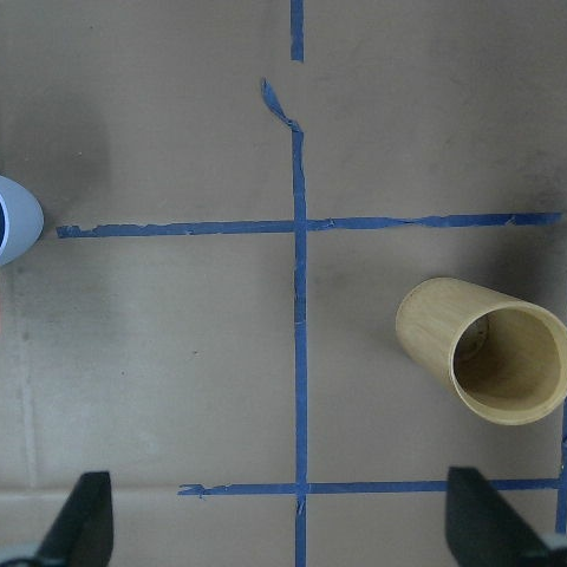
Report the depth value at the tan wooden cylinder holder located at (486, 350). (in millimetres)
The camera is 463 millimetres from the tan wooden cylinder holder located at (486, 350).
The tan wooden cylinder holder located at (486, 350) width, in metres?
Around 0.07 metres across.
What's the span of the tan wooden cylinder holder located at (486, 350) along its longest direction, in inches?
6 inches end to end.
